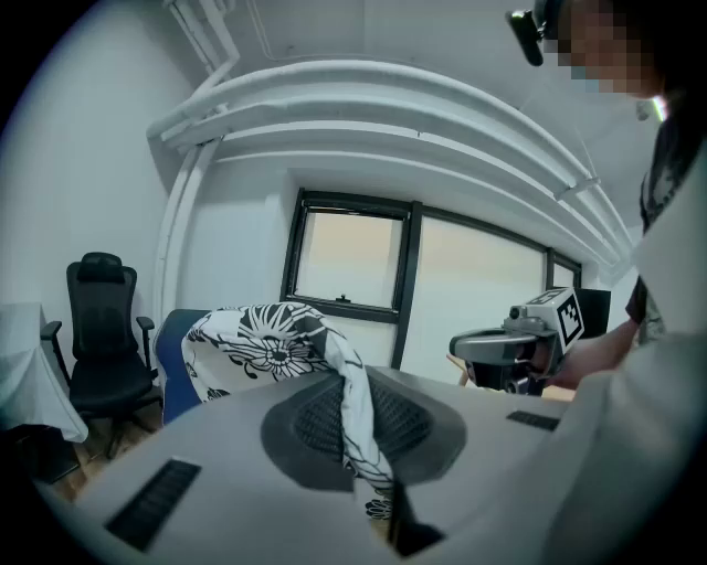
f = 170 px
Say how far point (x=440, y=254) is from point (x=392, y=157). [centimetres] Just about 79.8 centimetres.
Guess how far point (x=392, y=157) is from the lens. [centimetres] About 93.8 centimetres from the camera.
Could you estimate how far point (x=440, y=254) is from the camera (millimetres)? Estimated at 1226 millimetres.
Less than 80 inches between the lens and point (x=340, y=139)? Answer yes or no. Yes.
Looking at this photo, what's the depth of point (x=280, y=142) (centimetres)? It's 93.9 centimetres away.
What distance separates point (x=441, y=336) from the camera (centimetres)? The depth is 120.9 centimetres.
